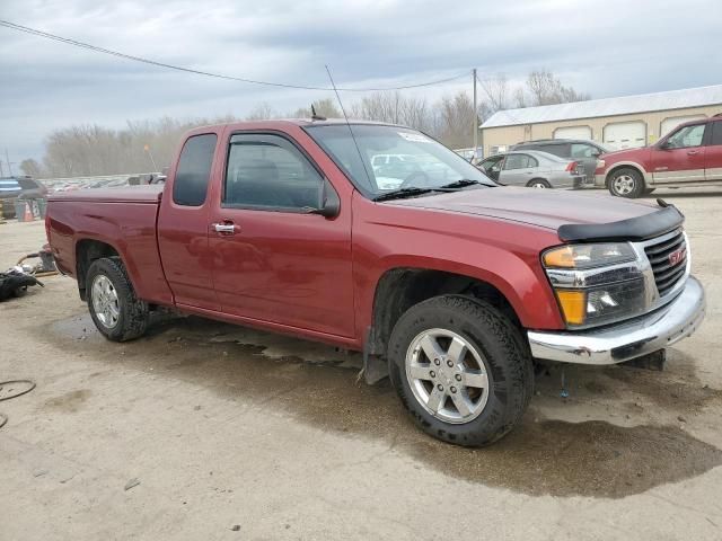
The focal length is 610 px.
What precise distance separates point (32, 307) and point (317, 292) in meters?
5.26

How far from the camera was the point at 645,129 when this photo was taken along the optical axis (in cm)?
4103

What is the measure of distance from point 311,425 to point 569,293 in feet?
5.72

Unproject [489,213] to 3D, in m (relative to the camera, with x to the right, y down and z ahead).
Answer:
(0.68, -0.30, 3.25)

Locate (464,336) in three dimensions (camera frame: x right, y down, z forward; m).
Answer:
(0.54, 0.34, 3.21)

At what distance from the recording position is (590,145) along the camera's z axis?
18344 millimetres

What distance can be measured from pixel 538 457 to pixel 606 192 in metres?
15.4

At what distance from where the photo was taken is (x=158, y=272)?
16.5 ft

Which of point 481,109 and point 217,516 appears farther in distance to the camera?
point 481,109

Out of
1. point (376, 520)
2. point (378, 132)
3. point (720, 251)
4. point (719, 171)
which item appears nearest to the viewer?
point (376, 520)

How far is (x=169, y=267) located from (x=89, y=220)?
129 cm

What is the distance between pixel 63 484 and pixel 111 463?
0.25m

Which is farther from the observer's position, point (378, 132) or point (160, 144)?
point (160, 144)

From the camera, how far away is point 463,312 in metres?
3.21

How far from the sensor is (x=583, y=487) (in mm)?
2916

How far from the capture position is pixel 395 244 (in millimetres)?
3410

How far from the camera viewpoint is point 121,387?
4.58 m

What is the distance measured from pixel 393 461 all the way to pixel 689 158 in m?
13.1

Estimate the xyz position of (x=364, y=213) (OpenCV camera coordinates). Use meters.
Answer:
(0.02, -0.33, 3.58)

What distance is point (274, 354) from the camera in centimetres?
512

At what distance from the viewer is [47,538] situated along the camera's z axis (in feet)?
9.09

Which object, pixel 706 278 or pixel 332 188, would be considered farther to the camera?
pixel 706 278

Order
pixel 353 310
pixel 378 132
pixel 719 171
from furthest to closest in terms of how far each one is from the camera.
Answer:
1. pixel 719 171
2. pixel 378 132
3. pixel 353 310
